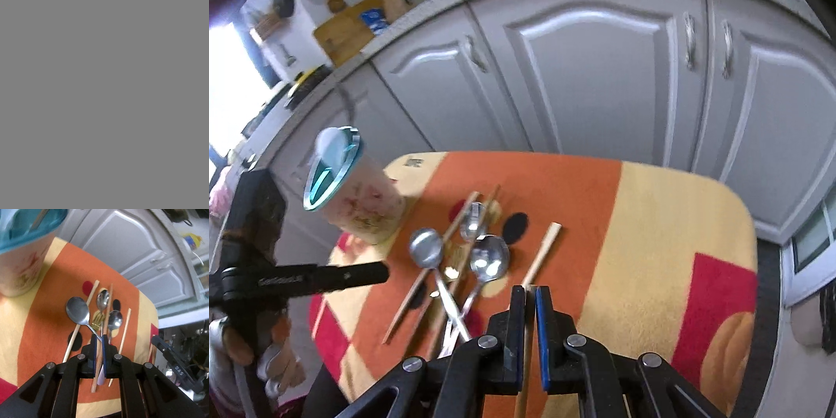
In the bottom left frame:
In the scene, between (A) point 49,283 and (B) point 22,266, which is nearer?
(B) point 22,266

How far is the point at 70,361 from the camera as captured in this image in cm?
6.9

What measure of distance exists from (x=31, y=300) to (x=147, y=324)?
1.068ft

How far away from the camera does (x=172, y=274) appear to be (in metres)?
0.482

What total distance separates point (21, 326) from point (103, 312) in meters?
0.159

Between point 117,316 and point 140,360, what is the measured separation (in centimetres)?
16.3

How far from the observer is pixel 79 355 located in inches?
3.13

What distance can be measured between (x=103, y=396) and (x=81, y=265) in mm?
297

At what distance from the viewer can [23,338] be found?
0.109 meters

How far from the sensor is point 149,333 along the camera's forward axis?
31.3 centimetres

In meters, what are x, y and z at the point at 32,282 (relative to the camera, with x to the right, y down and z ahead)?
(-0.108, -0.047, 0.115)

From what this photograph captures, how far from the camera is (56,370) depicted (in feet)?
0.195

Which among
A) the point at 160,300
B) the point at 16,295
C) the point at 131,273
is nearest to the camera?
the point at 16,295

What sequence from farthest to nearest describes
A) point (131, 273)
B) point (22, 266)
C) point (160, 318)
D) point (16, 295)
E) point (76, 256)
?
1. point (160, 318)
2. point (131, 273)
3. point (76, 256)
4. point (16, 295)
5. point (22, 266)

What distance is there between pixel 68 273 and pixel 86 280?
41 mm

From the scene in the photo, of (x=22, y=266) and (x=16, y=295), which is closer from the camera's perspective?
(x=22, y=266)

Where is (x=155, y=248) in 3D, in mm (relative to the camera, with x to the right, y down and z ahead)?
(262, -327, 369)

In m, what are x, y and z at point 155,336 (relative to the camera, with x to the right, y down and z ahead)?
(0.111, 0.049, 0.192)

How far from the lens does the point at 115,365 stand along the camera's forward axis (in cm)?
7.3

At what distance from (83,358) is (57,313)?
0.344 feet

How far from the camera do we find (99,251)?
47.2cm

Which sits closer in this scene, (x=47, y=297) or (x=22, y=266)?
(x=22, y=266)

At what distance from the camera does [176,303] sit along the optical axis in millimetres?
755
